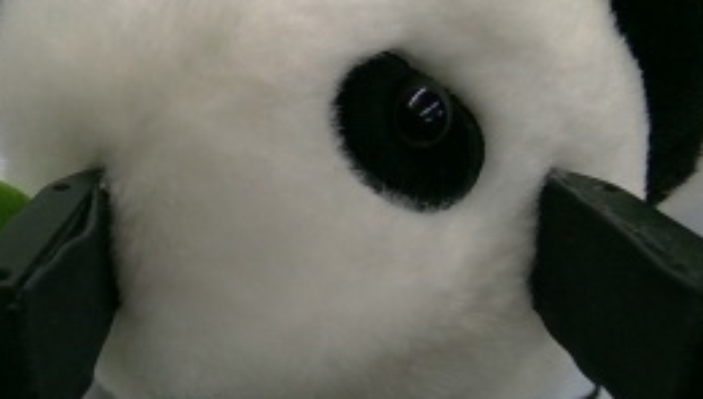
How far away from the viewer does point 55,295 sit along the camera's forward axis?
0.06 meters

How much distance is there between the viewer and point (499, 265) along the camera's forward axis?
0.317 ft

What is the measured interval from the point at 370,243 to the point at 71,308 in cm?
4.7

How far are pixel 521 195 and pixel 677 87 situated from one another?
54 mm

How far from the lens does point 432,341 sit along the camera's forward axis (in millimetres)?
100

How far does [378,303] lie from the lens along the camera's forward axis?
9.7cm

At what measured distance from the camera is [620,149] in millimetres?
110

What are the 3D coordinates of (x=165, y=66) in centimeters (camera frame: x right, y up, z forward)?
(-3.0, 2.2, 9.2)

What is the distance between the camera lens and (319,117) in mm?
93

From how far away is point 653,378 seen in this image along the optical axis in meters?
0.07

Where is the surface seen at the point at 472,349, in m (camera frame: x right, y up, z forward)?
(0.020, -0.025, 0.104)

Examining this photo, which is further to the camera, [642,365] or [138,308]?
[138,308]

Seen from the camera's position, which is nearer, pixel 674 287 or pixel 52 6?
pixel 674 287

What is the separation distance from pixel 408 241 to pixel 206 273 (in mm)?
33

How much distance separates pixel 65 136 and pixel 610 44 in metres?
0.10

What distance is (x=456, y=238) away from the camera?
100 millimetres

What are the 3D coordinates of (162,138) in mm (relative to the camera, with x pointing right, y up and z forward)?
(-31, 10, 93)

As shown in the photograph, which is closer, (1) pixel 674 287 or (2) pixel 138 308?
(1) pixel 674 287

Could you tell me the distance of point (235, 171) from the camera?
0.09 m

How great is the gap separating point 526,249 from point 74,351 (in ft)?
0.22

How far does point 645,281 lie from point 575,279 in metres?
0.01
